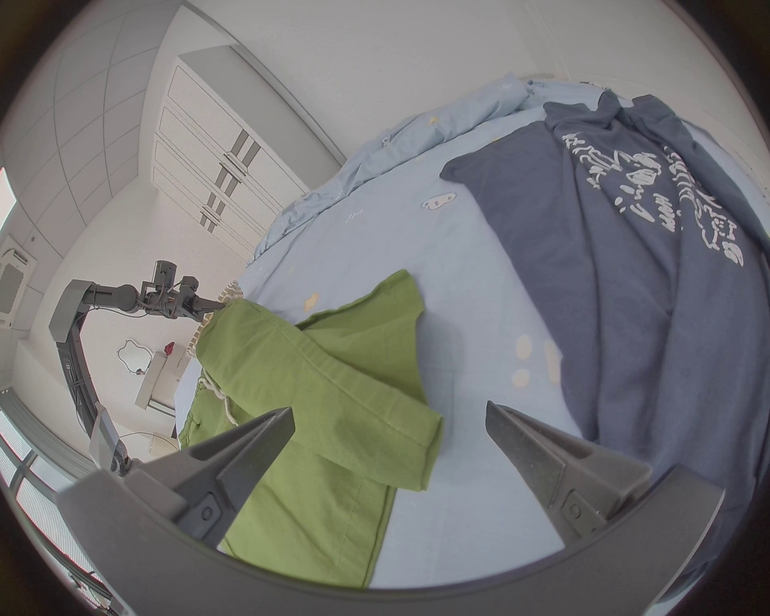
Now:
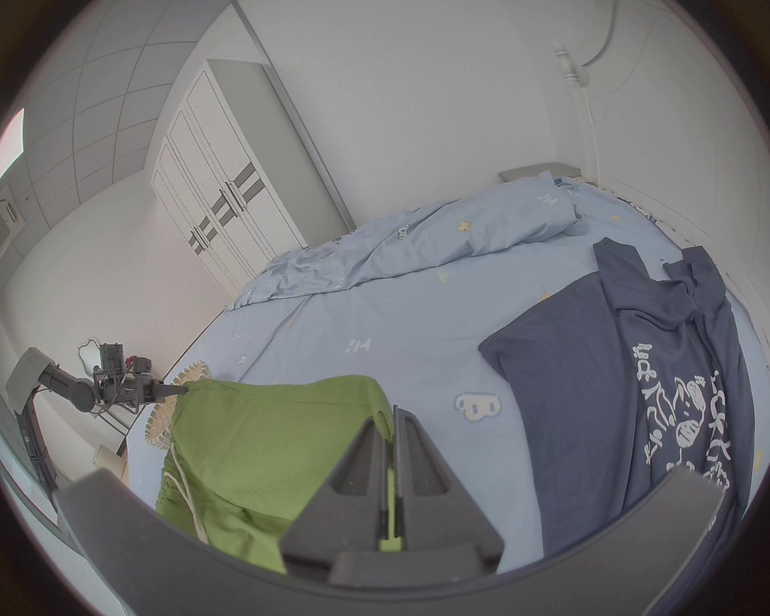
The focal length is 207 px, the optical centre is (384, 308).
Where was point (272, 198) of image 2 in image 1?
[269, 156]
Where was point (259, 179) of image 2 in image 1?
[254, 142]
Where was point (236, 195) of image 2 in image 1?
[236, 163]
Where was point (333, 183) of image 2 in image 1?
[324, 131]
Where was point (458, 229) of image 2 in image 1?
[428, 123]
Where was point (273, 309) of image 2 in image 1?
[288, 238]
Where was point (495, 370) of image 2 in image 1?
[452, 182]
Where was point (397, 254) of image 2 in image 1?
[382, 156]
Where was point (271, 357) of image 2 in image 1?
[289, 258]
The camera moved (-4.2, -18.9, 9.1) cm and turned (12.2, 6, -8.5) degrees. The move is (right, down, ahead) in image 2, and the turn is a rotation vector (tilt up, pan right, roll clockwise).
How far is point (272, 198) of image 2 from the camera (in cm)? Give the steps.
Match in image 1: (269, 156)
Lens distortion: too large to triangulate
Depth ~ 108.8 cm
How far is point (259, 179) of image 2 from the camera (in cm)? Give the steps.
Match in image 1: (254, 142)
Lens distortion: too large to triangulate
Depth ~ 101.6 cm
